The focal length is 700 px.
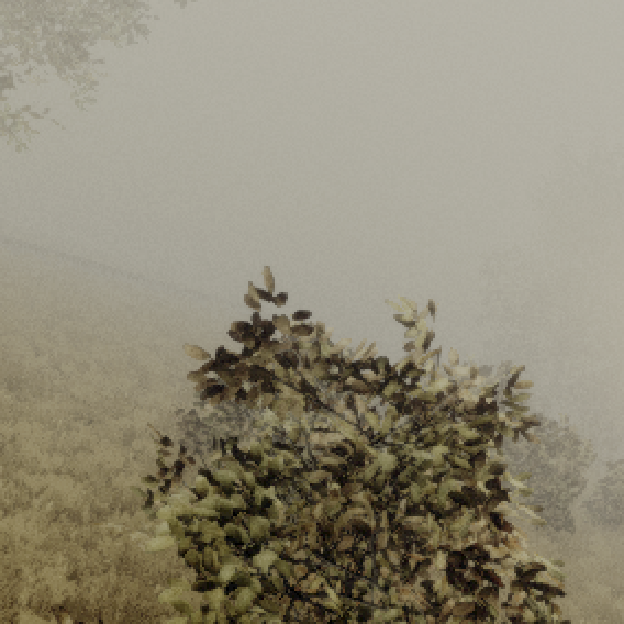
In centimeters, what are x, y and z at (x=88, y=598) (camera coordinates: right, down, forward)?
(-211, 282, 693)

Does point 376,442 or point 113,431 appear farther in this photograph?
point 113,431

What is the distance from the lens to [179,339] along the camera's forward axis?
27525mm

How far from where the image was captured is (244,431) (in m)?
11.4

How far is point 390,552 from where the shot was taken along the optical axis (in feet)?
18.8

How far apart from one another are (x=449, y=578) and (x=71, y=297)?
80.2 ft

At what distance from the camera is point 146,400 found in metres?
16.3

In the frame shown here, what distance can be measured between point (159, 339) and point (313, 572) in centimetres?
1936

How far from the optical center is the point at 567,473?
1522 cm

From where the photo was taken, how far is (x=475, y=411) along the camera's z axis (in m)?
5.20

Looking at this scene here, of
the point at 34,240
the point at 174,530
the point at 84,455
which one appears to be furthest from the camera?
the point at 34,240

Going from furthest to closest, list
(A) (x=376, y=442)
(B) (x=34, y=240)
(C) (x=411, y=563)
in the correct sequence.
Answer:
1. (B) (x=34, y=240)
2. (C) (x=411, y=563)
3. (A) (x=376, y=442)

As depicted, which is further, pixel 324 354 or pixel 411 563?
pixel 411 563

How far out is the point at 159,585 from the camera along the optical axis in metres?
7.35

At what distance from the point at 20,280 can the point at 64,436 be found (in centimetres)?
1667

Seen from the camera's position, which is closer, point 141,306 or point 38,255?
point 141,306

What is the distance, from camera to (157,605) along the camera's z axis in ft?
21.8

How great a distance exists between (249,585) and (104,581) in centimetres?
366

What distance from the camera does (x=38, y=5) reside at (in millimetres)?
16960

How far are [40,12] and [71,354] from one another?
721cm

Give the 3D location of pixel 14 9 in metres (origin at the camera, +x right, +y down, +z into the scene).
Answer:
(-6.00, -6.11, 17.22)
